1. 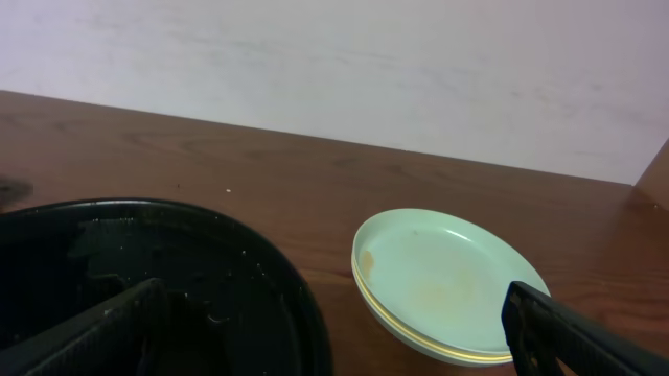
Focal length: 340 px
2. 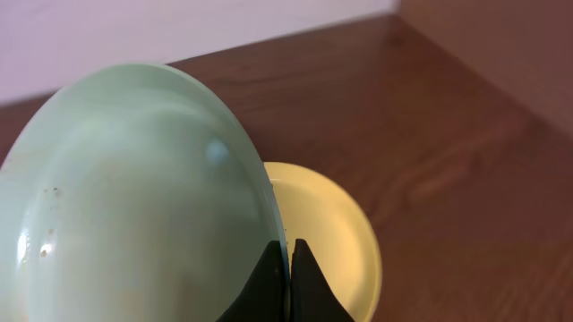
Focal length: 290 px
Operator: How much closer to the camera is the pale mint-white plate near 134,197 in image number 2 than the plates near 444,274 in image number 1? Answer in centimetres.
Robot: 24.5
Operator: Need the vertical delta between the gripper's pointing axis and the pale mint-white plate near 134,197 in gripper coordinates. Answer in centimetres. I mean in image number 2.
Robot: 1.0 up
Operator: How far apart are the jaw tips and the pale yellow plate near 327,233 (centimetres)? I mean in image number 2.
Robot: 20.1
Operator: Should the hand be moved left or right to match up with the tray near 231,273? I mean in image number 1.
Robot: left
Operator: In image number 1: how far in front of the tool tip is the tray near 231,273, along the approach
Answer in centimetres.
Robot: 18.8
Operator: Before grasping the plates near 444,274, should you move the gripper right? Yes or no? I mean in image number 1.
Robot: Yes
